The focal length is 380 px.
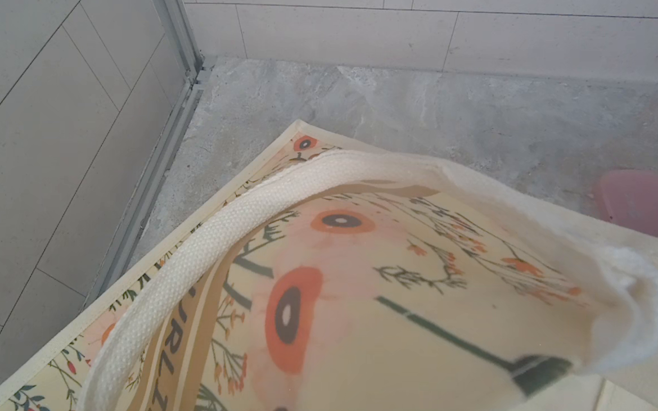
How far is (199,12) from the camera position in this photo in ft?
1.802

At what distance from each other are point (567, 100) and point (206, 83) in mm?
497

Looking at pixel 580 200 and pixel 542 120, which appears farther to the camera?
pixel 542 120

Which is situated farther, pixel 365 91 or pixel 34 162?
pixel 365 91

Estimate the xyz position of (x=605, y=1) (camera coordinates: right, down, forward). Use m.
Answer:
(0.322, -0.224, 0.471)

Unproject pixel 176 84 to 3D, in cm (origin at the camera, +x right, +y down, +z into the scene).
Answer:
(-24.4, -17.9, 57.6)

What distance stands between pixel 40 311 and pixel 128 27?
33.5 centimetres

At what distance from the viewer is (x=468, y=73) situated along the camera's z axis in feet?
1.774

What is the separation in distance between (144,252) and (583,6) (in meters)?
0.588

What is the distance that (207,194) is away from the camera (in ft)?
1.501

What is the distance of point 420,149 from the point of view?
0.481m

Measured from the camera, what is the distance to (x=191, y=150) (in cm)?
49.0

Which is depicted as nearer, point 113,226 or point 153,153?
point 113,226

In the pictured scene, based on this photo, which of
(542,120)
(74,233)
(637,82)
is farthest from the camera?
(637,82)

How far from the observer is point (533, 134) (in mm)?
487

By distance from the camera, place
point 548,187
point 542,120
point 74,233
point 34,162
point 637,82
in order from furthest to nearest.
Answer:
point 637,82 → point 542,120 → point 548,187 → point 74,233 → point 34,162

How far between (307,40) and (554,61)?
34.0 centimetres

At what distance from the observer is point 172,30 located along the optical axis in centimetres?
54.7

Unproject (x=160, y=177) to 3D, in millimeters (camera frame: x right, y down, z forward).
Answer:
(-225, -34, 480)

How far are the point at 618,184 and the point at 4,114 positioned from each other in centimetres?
62.3

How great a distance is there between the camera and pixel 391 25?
0.526m

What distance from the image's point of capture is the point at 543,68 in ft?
1.790

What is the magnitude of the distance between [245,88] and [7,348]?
40.3 cm
